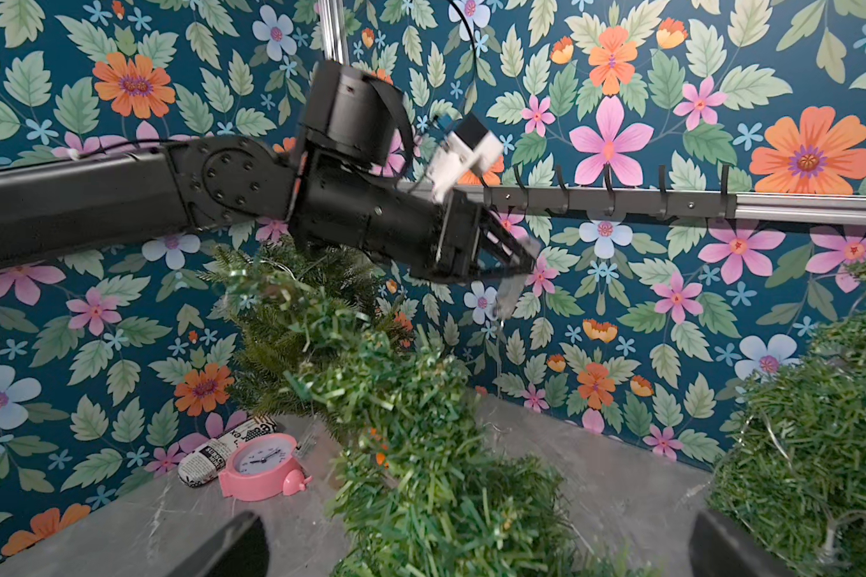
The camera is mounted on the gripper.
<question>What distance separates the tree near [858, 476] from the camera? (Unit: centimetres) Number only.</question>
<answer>27.5</answer>
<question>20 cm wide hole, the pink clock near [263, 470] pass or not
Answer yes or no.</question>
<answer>Yes</answer>
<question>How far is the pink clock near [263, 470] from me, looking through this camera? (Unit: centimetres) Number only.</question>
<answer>68.3</answer>
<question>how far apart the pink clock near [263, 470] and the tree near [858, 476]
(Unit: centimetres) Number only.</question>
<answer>72.4</answer>
